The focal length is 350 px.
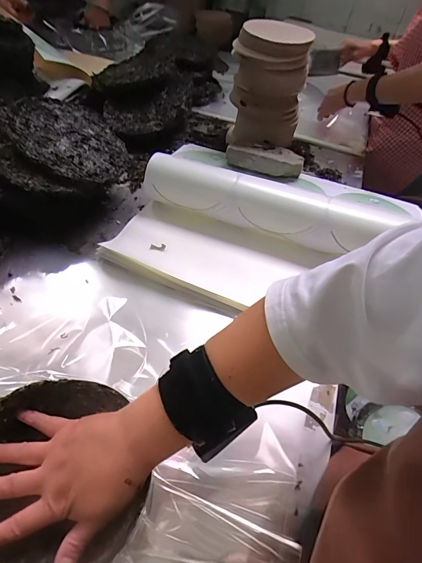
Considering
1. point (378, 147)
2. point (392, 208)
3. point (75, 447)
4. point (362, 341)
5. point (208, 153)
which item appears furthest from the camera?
point (378, 147)

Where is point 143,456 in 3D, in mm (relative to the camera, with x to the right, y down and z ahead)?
(-57, 147, 295)

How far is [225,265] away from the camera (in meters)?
0.590

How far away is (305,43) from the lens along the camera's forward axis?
0.657 meters

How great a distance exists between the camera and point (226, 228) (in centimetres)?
64.4

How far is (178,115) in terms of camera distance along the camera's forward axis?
81.4 cm

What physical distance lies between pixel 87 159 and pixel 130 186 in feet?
0.442

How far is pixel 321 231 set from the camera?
0.593m

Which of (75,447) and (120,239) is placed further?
(120,239)

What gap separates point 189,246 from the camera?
60.1 centimetres

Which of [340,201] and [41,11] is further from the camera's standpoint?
[41,11]

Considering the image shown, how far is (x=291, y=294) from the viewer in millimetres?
282

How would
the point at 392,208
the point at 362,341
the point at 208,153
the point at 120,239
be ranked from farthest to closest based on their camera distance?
the point at 208,153, the point at 392,208, the point at 120,239, the point at 362,341

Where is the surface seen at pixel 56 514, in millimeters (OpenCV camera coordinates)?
(-129, 195, 294)

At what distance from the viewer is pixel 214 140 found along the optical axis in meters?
0.880

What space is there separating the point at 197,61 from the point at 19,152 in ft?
2.271

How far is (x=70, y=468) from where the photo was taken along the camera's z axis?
30.4 centimetres

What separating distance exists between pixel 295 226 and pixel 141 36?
4.066 ft

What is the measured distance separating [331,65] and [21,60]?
0.857m

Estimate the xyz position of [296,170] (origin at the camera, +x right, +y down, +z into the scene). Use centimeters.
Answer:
(16.5, -21.6, 68.6)

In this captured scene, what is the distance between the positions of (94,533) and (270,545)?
5.71 inches

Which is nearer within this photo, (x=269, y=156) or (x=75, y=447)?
(x=75, y=447)

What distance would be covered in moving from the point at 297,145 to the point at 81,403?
80.7 cm
